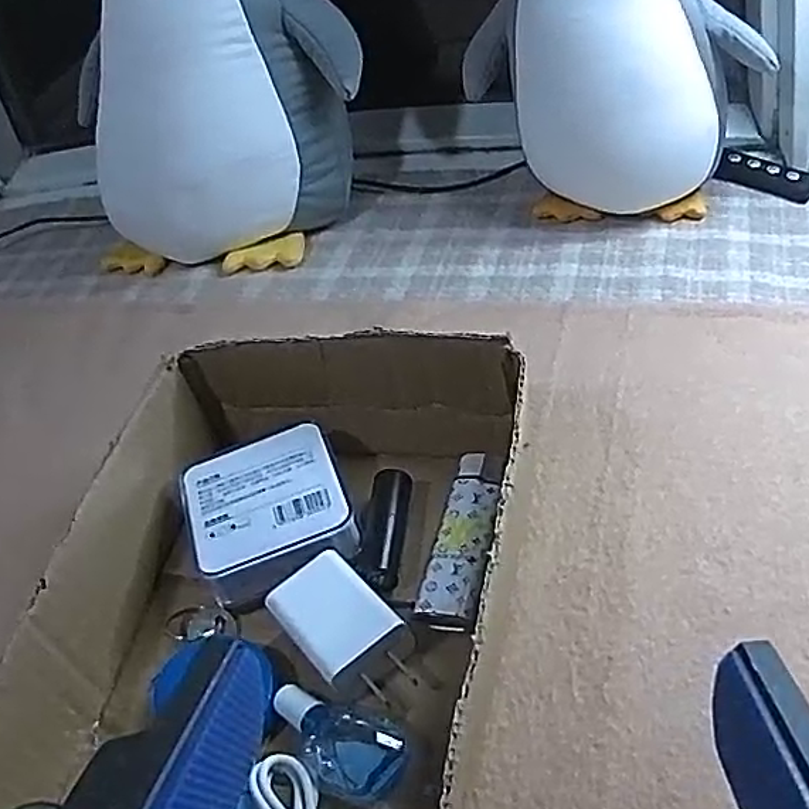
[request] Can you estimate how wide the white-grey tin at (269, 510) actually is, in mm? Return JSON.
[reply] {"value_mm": 66}
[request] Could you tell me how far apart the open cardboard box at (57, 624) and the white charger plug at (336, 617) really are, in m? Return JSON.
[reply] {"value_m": 0.111}
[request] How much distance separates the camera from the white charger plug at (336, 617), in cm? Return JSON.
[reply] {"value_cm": 31.0}
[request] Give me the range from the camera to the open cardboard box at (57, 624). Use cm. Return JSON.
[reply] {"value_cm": 30.2}
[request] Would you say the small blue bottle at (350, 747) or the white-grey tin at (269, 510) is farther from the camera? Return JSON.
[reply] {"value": "white-grey tin"}
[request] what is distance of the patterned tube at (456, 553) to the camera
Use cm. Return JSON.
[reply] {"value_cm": 33.4}
